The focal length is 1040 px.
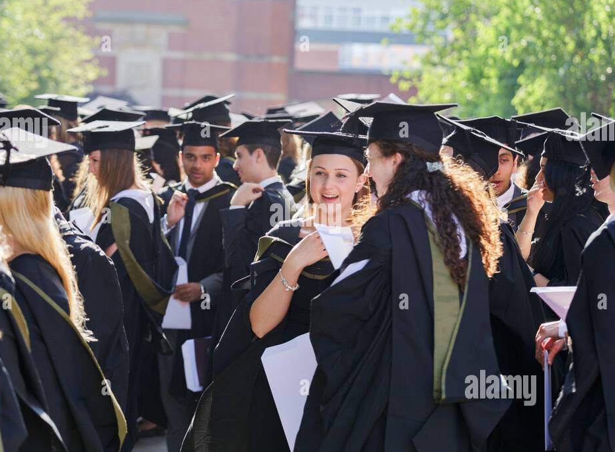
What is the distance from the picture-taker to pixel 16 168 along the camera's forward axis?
11.6 ft

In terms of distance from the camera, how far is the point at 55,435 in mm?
3016

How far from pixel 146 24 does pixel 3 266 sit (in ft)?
150

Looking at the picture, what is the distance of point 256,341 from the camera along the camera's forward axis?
4.45m

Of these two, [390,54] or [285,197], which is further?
[390,54]

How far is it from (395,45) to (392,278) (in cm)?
7046

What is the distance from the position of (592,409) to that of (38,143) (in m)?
2.15

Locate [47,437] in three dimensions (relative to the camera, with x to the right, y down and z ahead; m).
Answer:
(-0.76, 0.62, 3.05)

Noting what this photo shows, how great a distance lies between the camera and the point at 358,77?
48937 millimetres

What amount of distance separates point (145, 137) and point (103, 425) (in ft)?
15.2

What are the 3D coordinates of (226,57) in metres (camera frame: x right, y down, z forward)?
(-3.68, -7.67, 47.53)

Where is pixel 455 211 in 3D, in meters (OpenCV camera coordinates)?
(0.53, -0.05, 3.73)

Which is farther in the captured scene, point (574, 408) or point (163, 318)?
point (163, 318)

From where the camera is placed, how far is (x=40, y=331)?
11.2 ft

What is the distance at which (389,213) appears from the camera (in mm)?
3682

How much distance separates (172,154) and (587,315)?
20.4 feet

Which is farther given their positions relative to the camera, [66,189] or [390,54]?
[390,54]

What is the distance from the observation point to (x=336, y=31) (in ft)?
235

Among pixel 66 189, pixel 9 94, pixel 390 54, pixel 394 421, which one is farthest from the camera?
pixel 390 54

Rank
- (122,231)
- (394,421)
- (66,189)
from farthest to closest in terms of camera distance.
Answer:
(66,189) > (122,231) > (394,421)

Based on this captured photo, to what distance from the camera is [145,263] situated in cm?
643

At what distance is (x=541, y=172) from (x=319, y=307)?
2.47m

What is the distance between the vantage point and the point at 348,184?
458 centimetres
